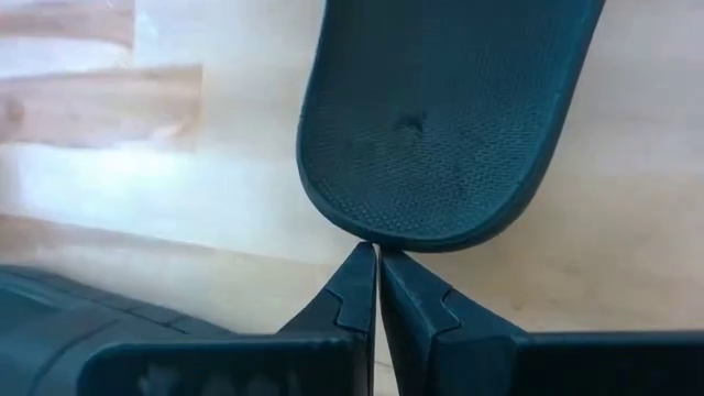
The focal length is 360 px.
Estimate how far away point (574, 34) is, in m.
0.113
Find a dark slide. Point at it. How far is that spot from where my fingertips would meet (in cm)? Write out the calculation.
Where the fingertips would meet: pixel (385, 259), depth ~ 10.9 cm
Dark slide: pixel (443, 78), depth ~ 12.3 cm
Forward = object depth - fingertip depth = 12.3 - 10.9 = 1.4 cm
Right of the fingertips ~ 2.2 cm
Down from the fingertips ~ -6.0 cm
Distance = sqrt(forward**2 + right**2 + down**2) = sqrt(1.4**2 + 2.2**2 + (-6.0)**2) = 6.5 cm
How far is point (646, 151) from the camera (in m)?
0.110
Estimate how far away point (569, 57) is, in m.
0.113
